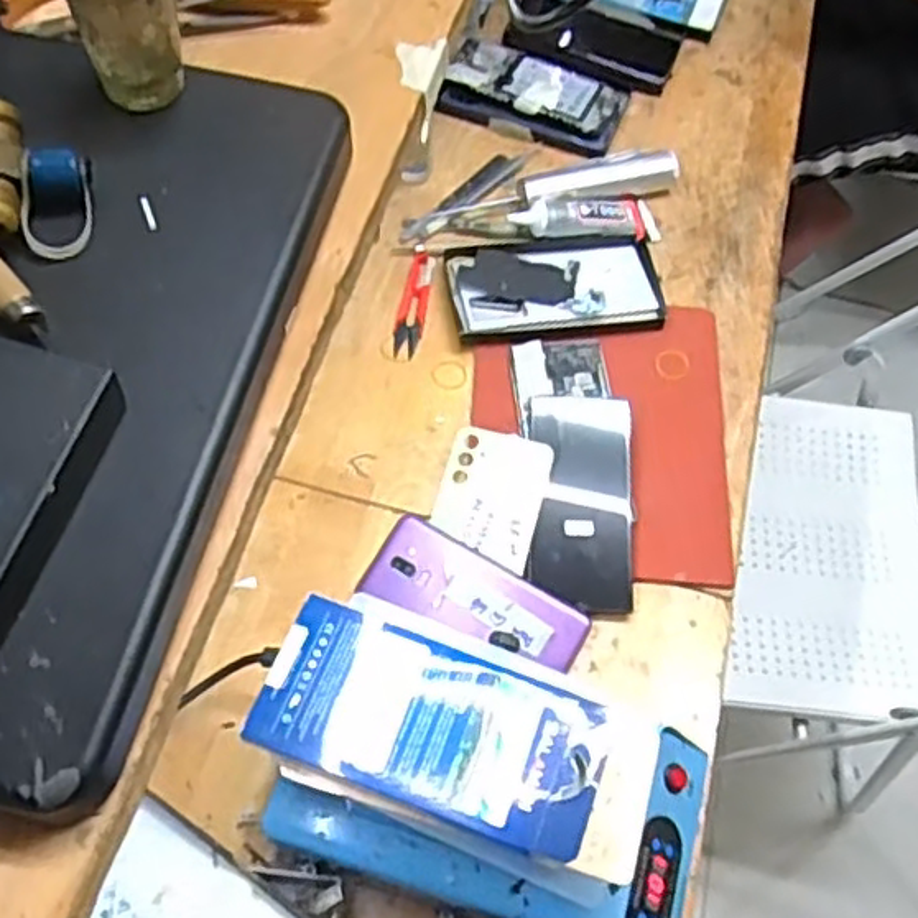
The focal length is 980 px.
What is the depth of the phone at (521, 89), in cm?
93.2
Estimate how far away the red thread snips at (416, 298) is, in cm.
83.0
